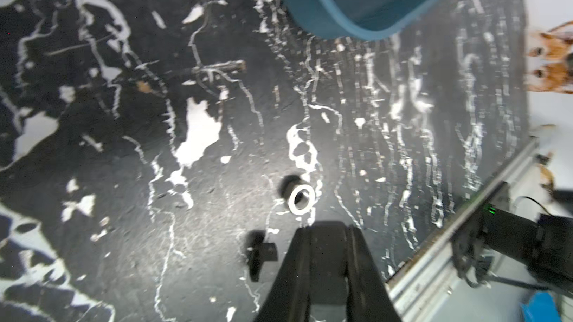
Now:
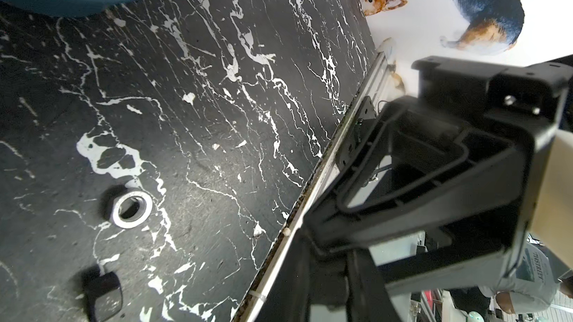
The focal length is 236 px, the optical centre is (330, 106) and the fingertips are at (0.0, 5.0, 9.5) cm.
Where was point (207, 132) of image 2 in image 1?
[361, 157]
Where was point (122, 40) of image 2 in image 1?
[338, 61]
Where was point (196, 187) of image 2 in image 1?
[338, 202]
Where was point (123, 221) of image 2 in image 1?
[294, 206]
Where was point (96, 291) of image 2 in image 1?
[265, 254]
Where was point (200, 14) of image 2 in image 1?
[390, 54]
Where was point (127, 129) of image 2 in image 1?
[317, 131]
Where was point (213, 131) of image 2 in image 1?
[365, 157]
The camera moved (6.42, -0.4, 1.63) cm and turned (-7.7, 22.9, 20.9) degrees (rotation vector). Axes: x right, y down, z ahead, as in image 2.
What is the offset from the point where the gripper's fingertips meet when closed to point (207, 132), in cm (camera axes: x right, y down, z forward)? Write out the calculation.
Match in image 1: (361, 157)
Lens distortion: small
Without the rotation = (361, 157) rotated by (7.7, -22.9, -20.9) degrees = (278, 128)
Shift in x = 278 − 207 = 71 px
Pixels from centre = 278 − 330 = -52 px
Depth = (focal length × move right − pixels from centre × move ahead) / shift = (236 × 6.42 − (-52) × 1.63) / 71 = (1515.12 − (-84.76)) / 71 = 1599.88 / 71 = 22.5 cm
Right of the camera ≈ -11.7 cm
Down from the camera ≈ 2.3 cm
Offset = (right, down, depth) − fingertips = (-11.7, 2.3, 22.5) − (0.0, 5.0, 9.5) = (-11.7, -2.7, 13.0) cm
Between the fingers? no
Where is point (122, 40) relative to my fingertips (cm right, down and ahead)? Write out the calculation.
Match in image 1: (338, 61)
Lens distortion: small
Without the rotation = (338, 61) rotated by (7.7, -22.9, -20.9) degrees = (214, 41)
Shift in x = 214 − 122 = 92 px
Pixels from centre = 214 − 330 = -116 px
Depth = (focal length × move right − pixels from centre × move ahead) / shift = (236 × 6.42 − (-116) × 1.63) / 92 = (1515.12 − (-189.08)) / 92 = 1704.2 / 92 = 18.5 cm
Right of the camera ≈ -16.3 cm
Down from the camera ≈ -4.9 cm
Offset = (right, down, depth) − fingertips = (-16.3, -4.9, 18.5) − (0.0, 5.0, 9.5) = (-16.3, -9.9, 9.0) cm
Between the fingers? no
